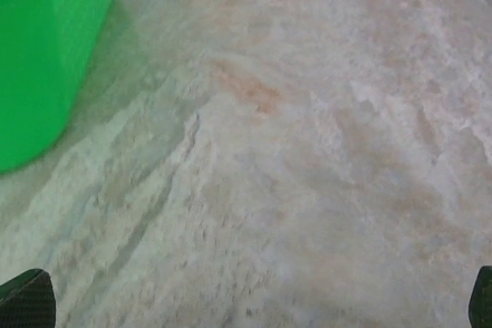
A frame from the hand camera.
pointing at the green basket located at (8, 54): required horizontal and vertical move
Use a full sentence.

Centering the claw on the green basket located at (8, 54) means moving it 0.088 metres to the left and 0.032 metres up.

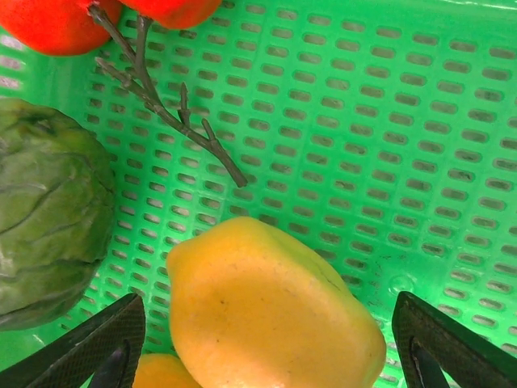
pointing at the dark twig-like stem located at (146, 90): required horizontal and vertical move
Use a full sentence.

Centering the claw on the dark twig-like stem located at (146, 90) means moving it 0.043 metres to the left and 0.057 metres up.

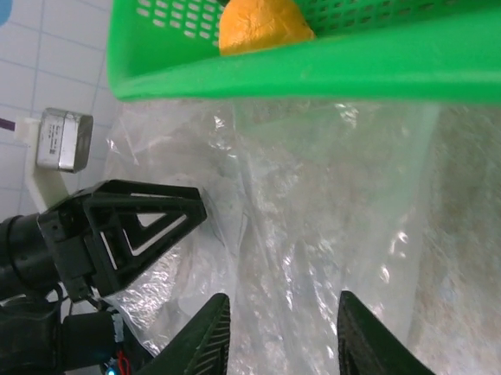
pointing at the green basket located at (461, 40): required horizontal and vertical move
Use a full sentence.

Centering the claw on the green basket located at (461, 40) means moving it 0.029 metres to the right and 0.070 metres up.

